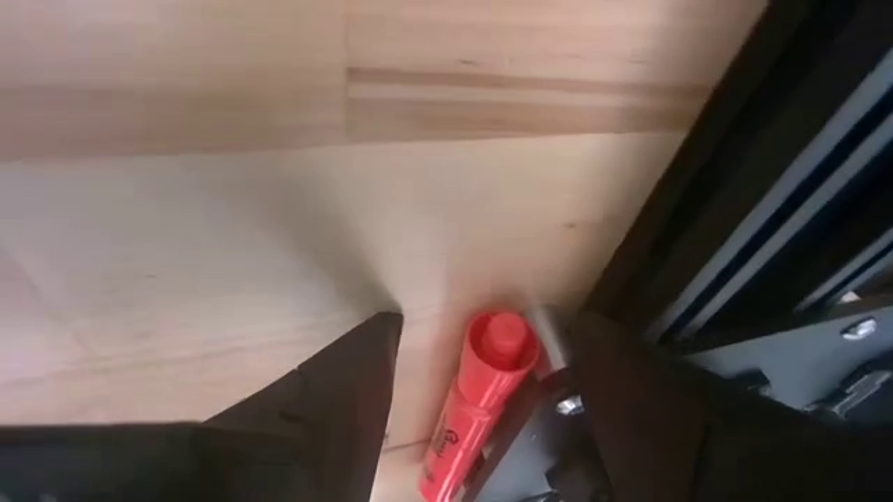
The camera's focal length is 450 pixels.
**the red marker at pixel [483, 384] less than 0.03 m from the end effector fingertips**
Yes

